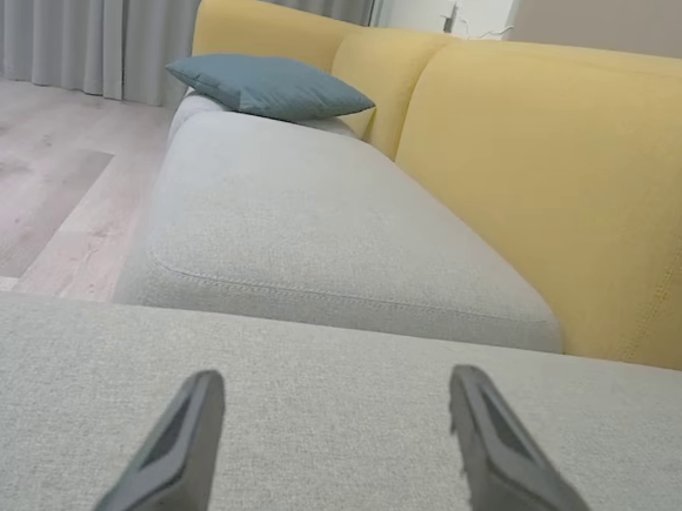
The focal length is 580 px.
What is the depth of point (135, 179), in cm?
202.7
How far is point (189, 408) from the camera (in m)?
0.093
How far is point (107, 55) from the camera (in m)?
3.279
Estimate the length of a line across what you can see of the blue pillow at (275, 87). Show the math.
Actual span ≈ 65.6 cm
Opposite edges: (167, 66), (372, 106)
Span in pixels = √((372 - 167)² + (106 - 66)²) = 209 px
